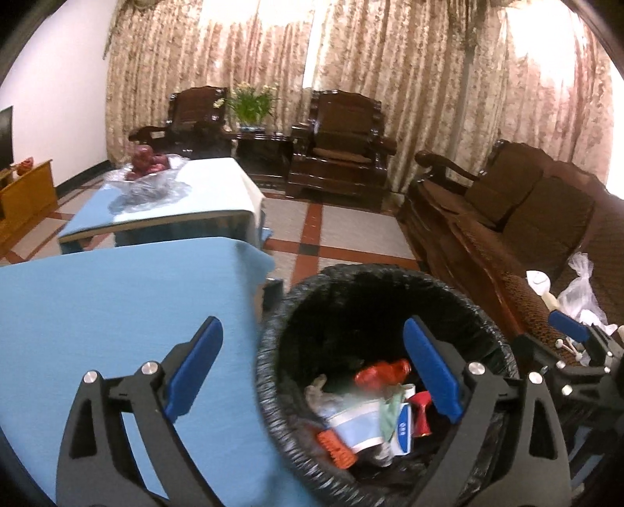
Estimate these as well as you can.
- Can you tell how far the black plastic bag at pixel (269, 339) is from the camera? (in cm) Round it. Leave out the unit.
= 23
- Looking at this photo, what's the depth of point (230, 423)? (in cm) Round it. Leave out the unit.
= 18
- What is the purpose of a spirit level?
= A spirit level is used to check whether a surface is truly horizontal or vertical.
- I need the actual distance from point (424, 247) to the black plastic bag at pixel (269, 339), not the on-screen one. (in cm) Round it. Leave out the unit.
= 128
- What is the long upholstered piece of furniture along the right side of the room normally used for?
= Seating several people
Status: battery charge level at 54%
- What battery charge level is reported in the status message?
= The reported battery charge level is 54%.
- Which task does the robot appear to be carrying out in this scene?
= Tidying up rubbish
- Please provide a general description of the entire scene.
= The photo shows a sitting room with dark wooden armchairs, a long sofa and patterned curtains across the windows. In the foreground, gripper fingers with blue pads are positioned near a black-lined bin holding assorted discarded items. A blue-covered surface stands on the left, with a cloth-covered table and a tiled floor beyond it.
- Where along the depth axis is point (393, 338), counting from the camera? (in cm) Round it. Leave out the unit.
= 38
